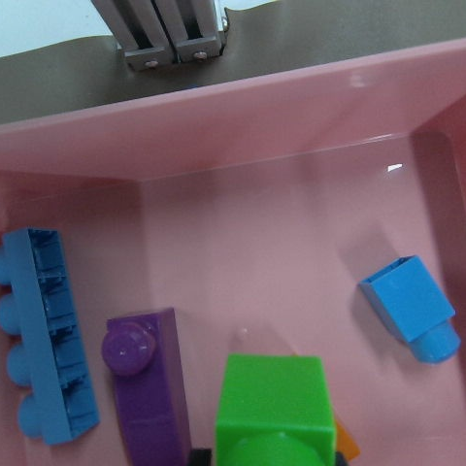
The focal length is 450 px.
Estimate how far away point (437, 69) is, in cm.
20.6
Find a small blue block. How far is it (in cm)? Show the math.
Location: (404, 293)
Opposite edges: (389, 330), (442, 295)
Size in pixels = √((442 − 389)² + (330 − 295)²) = 64 px
Physical size ≈ 3.7 cm
Depth = focal length × physical size ÷ size in pixels = 450 × 3.7 ÷ 64 = 26.0 cm
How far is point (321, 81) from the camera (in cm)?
20.3
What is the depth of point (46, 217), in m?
0.310
